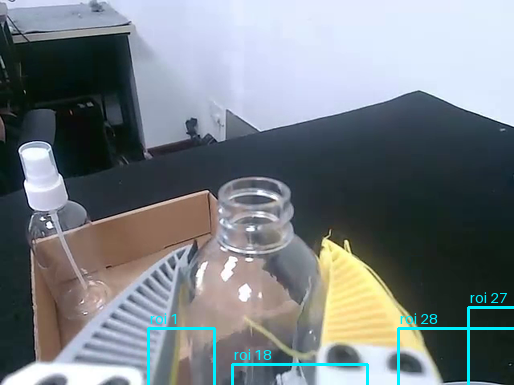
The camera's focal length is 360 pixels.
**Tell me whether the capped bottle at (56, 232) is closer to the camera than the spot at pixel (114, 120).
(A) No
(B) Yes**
B

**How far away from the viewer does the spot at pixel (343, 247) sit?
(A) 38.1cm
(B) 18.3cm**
A

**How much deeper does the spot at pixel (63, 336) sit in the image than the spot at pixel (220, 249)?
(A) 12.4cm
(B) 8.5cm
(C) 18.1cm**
C

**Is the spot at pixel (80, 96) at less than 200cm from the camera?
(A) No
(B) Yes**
B

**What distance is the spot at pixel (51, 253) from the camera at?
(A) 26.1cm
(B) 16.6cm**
A

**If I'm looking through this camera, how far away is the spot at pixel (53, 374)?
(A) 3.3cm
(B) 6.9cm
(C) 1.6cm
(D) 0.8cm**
B

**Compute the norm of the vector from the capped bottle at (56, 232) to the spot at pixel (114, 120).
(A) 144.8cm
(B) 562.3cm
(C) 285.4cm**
A

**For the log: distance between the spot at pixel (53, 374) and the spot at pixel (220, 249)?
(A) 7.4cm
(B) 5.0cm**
B

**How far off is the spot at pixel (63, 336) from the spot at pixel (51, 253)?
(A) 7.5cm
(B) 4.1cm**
A

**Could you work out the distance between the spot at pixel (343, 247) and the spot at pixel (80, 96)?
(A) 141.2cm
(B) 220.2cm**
A

